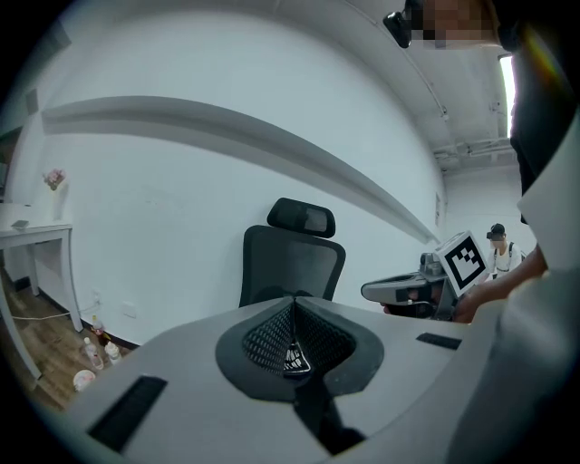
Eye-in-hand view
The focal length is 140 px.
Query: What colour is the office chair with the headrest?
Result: The office chair is black.
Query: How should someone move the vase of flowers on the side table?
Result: Hold the vase upright around its body with a gentle, steady grip so that it doesn't tip and the flowers aren't crushed.
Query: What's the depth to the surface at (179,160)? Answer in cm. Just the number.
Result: 50.7
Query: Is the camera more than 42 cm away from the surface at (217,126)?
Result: yep
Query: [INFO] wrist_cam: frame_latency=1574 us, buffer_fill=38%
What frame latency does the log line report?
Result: The log line reports a frame latency of 1574 us.
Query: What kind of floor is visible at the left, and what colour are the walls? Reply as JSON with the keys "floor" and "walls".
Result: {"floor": "brown wood-look", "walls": "white"}
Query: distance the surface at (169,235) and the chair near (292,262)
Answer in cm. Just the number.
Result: 60.6
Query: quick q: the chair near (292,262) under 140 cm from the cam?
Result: yep
